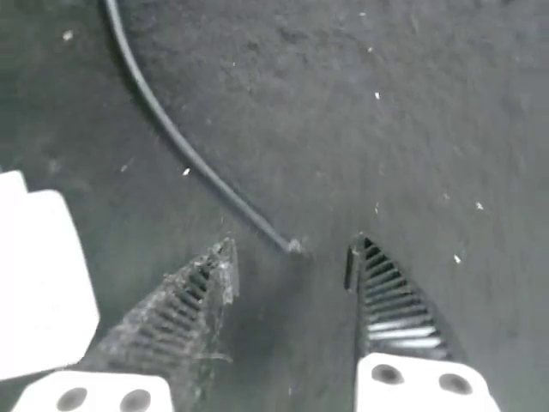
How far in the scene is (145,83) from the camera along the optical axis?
119mm

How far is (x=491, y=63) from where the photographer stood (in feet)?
0.465

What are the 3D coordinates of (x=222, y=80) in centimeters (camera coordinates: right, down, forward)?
(-1.5, -3.8, 12.3)

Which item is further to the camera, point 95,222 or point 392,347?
point 95,222

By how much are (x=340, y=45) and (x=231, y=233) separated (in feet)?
0.240

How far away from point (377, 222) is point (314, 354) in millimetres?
59

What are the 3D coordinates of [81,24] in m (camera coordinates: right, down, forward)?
(-0.053, -0.050, 0.111)

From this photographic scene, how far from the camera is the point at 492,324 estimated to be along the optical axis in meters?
0.175

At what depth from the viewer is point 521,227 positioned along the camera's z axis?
0.538 ft

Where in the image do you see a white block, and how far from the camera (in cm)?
(38, 283), 12.7 cm

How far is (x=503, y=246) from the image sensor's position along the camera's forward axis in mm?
165

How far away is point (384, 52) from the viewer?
0.433ft

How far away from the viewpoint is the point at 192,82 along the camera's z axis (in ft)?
0.399

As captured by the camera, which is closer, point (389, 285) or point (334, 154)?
point (389, 285)

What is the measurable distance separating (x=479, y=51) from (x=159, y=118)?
0.114 meters

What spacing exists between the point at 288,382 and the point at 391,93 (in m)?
0.119

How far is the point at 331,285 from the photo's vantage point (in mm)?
151

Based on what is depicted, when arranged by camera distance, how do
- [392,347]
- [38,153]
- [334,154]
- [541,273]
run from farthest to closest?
[541,273] → [334,154] → [38,153] → [392,347]
